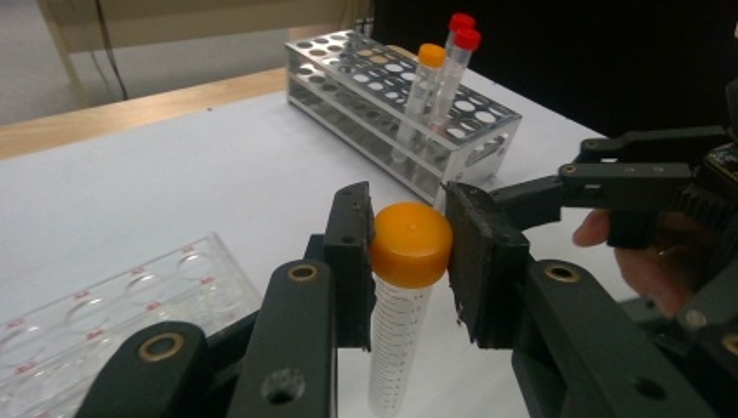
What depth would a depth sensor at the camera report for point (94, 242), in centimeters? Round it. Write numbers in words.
twenty-eight centimetres
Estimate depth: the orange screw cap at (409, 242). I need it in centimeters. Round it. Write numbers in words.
nine centimetres
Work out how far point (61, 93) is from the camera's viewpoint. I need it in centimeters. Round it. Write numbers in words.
one hundred sixty-nine centimetres
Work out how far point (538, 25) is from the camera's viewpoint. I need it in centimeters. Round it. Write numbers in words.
one hundred one centimetres
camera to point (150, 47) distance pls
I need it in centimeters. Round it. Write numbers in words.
two hundred nine centimetres
